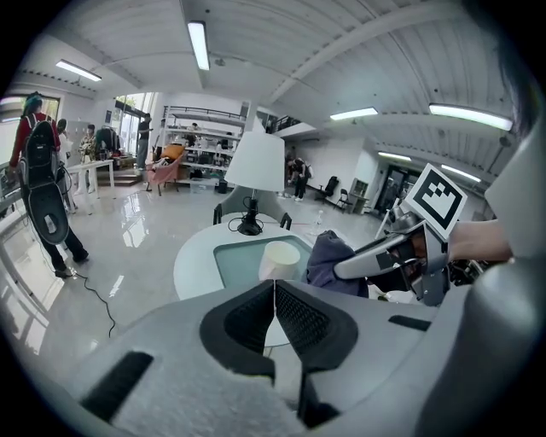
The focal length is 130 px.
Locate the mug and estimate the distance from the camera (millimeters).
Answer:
(278,260), 262 millimeters

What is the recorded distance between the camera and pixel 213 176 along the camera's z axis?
3236 mm

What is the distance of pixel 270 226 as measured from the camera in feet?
1.982

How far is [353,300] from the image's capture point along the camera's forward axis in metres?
0.063

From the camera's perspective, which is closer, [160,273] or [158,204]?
[160,273]

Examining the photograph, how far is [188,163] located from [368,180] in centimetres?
589.2

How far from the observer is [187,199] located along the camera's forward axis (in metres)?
2.289

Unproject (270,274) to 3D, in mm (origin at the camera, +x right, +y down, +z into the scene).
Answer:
(-6, 119, 258)

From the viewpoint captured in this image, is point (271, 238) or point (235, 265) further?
point (271, 238)

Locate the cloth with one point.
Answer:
(328, 260)

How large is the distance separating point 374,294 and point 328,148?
5459 millimetres

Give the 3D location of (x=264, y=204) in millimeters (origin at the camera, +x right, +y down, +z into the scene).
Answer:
(-64, -107, 1025)

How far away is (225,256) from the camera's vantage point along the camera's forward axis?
364 mm

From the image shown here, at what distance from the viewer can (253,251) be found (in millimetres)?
418

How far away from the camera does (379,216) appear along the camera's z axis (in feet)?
15.006

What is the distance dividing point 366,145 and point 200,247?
5410 millimetres

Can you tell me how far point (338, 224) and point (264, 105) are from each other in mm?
3850

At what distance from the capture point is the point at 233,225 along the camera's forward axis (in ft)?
1.750

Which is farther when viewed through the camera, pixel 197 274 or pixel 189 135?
pixel 189 135
